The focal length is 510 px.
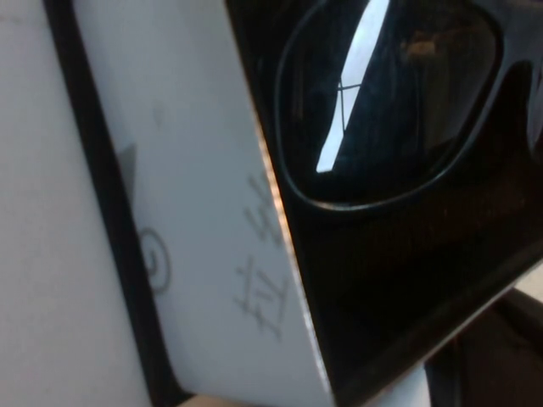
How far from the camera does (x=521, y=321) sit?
0.296 feet

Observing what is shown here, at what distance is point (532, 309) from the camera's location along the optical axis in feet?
0.309
